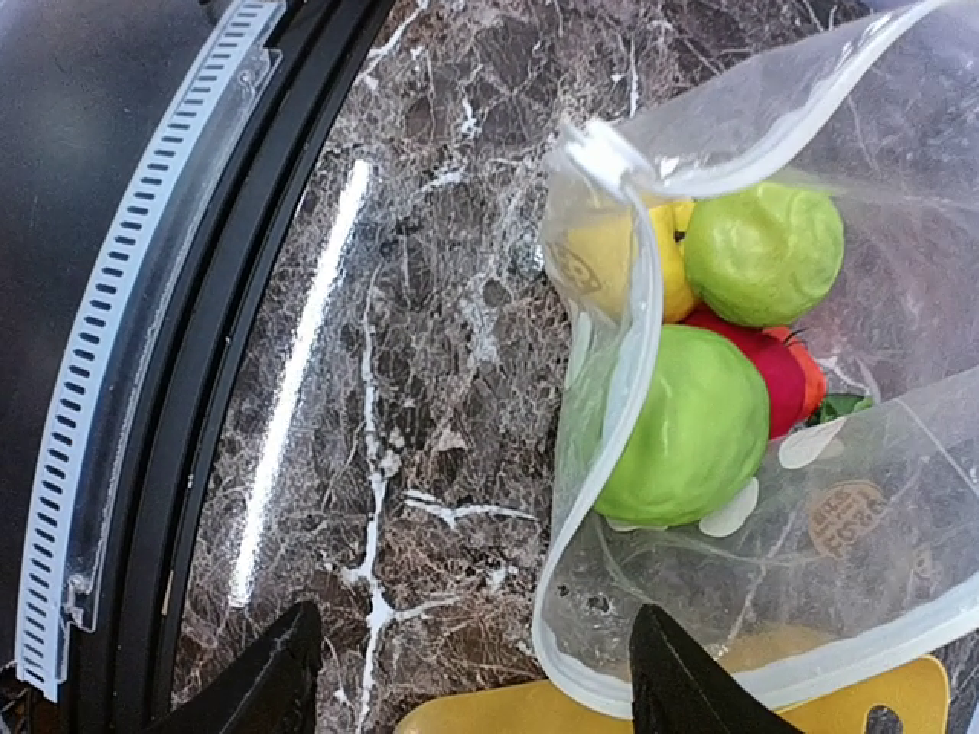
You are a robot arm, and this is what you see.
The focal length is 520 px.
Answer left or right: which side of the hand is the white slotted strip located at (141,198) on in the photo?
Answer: left
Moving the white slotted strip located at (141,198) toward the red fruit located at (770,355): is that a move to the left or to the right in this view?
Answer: right
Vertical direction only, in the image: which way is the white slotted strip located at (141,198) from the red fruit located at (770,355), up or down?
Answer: up
